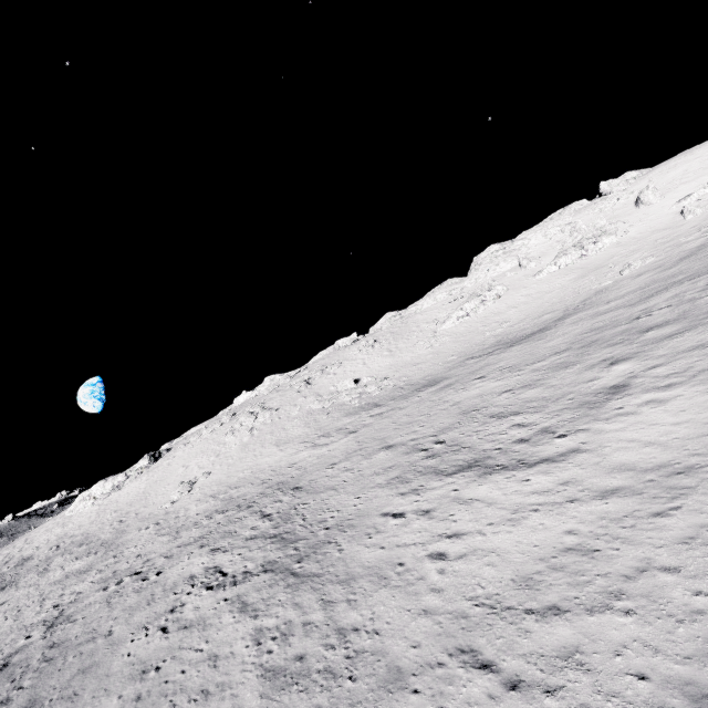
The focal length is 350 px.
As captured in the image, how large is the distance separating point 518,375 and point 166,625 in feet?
76.2

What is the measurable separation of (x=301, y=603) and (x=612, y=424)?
13.7m

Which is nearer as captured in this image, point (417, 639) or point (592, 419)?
point (417, 639)

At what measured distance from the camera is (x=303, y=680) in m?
9.26

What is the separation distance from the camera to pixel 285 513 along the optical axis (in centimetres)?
1998

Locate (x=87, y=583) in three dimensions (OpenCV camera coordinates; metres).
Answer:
(-18.61, 16.06, 24.77)

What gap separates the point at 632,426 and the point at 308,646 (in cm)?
1366

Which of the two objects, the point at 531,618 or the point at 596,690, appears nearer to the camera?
the point at 596,690

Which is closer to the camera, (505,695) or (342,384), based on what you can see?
(505,695)

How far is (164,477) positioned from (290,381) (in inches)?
869

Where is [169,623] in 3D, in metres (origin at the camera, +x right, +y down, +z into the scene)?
(-7.39, 10.80, 14.20)

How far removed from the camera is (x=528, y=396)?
2034 cm

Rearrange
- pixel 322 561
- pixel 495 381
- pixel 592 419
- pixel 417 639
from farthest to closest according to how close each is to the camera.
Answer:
pixel 495 381
pixel 592 419
pixel 322 561
pixel 417 639

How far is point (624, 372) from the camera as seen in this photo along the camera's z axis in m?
17.4

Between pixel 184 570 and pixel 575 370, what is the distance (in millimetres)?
24200

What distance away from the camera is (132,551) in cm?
2745

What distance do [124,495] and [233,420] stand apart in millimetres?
16130

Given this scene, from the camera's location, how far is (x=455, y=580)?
10484 mm

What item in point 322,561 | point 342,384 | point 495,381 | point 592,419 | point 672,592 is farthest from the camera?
point 342,384

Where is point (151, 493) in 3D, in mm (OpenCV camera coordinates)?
(-23618, 16282, 41188)

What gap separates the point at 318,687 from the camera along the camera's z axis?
351 inches

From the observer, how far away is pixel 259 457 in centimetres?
3712

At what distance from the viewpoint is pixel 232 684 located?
10016mm
